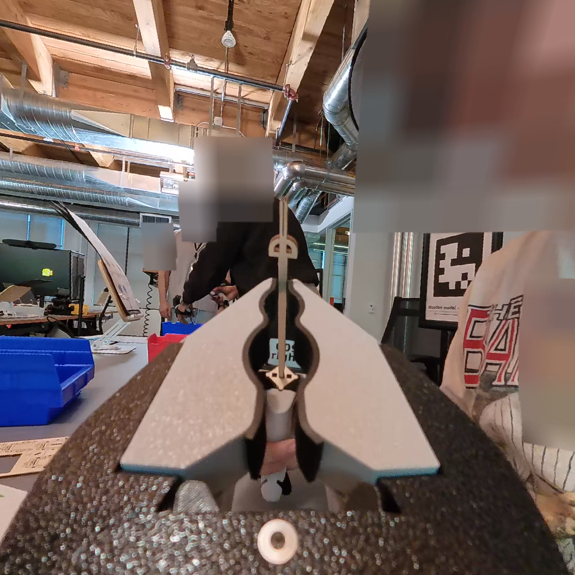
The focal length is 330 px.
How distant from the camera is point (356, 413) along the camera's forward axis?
73mm

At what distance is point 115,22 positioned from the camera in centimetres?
317.9

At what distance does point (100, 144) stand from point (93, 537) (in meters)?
4.343

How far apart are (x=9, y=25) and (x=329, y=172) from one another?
291.8cm

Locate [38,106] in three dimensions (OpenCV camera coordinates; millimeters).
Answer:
(-2346, -1677, 3222)

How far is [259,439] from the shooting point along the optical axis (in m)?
0.072

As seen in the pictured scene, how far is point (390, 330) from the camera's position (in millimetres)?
1949

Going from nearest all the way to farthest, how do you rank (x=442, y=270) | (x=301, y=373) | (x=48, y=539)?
(x=48, y=539) → (x=301, y=373) → (x=442, y=270)

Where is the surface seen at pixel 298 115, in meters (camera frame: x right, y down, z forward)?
(0.133, -2.081, 4.291)

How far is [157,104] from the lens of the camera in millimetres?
4023

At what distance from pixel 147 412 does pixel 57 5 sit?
4.305 meters

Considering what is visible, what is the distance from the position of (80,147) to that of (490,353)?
5308mm

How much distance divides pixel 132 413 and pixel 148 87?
474.1cm

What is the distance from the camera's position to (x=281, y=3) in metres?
2.933

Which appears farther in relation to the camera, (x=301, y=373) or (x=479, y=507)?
(x=301, y=373)

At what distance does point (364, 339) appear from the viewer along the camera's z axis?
0.098 m

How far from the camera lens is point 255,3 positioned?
9.655 feet

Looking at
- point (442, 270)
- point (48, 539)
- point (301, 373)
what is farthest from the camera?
point (442, 270)

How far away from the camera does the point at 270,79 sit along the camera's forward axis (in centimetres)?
380.4

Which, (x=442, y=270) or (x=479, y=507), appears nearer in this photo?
(x=479, y=507)

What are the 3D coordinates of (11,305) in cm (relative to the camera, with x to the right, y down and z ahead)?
(-276.4, 21.0, 321.8)

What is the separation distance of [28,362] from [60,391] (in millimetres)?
56
